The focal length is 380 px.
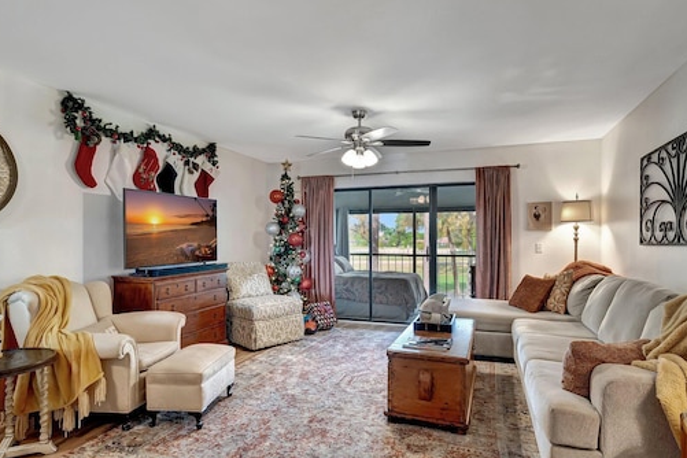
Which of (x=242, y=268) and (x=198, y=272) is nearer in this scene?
(x=198, y=272)

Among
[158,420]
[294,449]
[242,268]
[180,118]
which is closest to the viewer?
[294,449]

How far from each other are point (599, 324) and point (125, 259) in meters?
4.30

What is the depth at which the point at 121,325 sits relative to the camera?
318 centimetres

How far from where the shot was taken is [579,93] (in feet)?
11.0

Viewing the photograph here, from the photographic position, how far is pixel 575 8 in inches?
83.3

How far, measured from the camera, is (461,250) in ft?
18.1

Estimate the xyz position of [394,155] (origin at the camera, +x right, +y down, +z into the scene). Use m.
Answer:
(0.76, -1.07, 5.68)

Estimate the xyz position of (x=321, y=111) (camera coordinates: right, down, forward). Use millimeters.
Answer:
(-211, -1148, 3843)

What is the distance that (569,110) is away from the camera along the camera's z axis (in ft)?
12.4

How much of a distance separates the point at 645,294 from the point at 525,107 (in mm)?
1981

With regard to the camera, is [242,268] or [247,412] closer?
[247,412]

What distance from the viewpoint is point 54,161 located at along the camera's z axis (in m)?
3.36

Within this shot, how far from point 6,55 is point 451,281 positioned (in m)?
5.26

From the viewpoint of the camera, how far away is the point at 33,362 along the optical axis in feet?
7.25

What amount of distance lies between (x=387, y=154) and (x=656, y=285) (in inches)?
147

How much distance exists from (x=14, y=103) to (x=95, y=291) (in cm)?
158

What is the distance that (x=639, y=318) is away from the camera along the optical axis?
248cm

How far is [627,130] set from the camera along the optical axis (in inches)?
154

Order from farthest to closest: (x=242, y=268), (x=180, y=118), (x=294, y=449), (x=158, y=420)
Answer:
(x=242, y=268) → (x=180, y=118) → (x=158, y=420) → (x=294, y=449)

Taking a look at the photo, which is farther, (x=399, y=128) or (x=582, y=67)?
(x=399, y=128)

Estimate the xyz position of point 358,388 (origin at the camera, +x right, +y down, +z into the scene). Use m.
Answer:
(0.14, 1.40, 3.27)

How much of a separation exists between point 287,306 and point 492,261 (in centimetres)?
281
